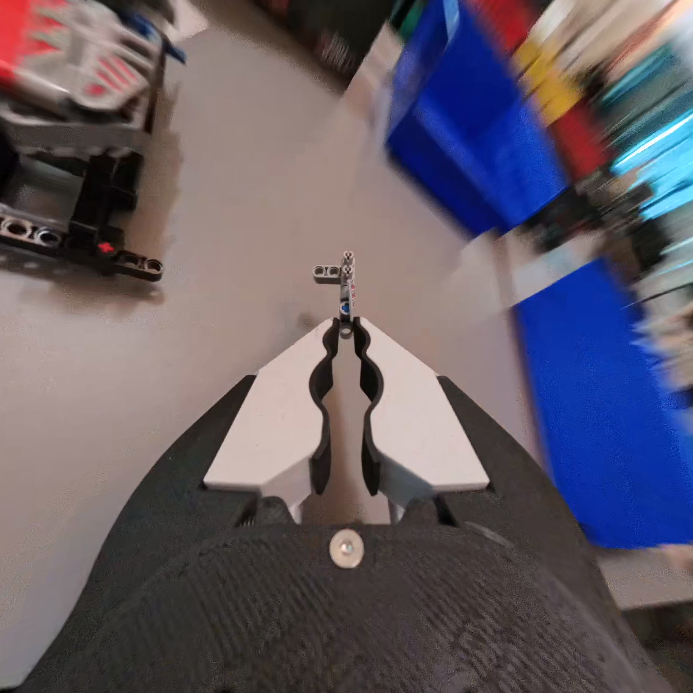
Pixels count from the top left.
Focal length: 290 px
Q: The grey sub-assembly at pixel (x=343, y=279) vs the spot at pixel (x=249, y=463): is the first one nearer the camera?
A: no
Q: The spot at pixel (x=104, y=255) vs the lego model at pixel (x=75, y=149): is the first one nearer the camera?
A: no
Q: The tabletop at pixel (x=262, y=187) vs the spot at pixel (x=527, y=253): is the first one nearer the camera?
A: yes
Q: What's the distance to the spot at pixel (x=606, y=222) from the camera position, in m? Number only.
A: 2.947
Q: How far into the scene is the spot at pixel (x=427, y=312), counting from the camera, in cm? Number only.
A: 27.5
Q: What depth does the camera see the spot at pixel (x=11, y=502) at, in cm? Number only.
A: 9.0
